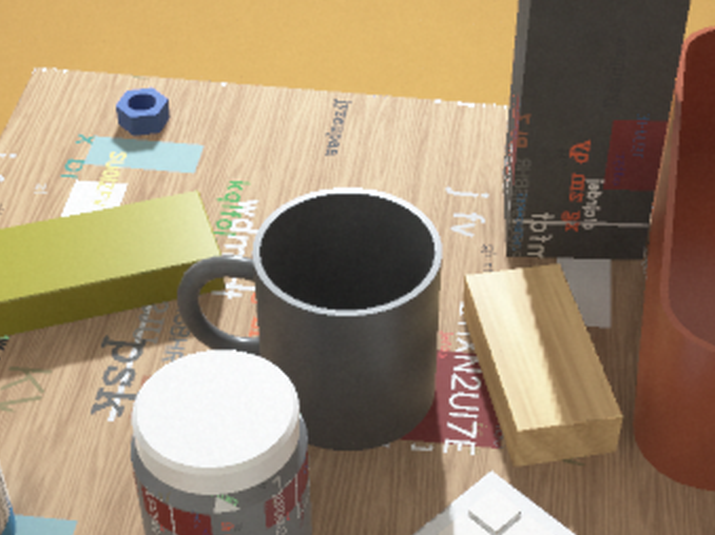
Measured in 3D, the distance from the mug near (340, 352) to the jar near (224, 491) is 111 mm.
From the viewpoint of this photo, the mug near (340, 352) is 597 mm away.
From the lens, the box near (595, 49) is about 645 mm away.
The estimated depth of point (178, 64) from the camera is 1918 mm.
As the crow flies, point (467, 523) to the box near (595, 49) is 223 mm.
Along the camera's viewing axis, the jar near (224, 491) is 503 mm out.
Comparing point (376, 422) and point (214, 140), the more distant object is point (214, 140).
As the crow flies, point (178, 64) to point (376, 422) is 1354 mm.
